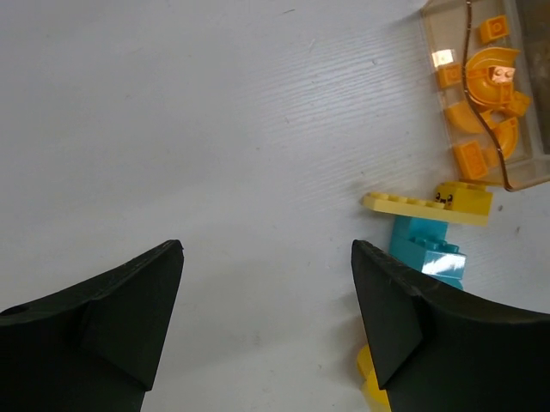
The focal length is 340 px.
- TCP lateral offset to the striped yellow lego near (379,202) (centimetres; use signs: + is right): 8.6
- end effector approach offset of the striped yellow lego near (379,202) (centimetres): 9.0
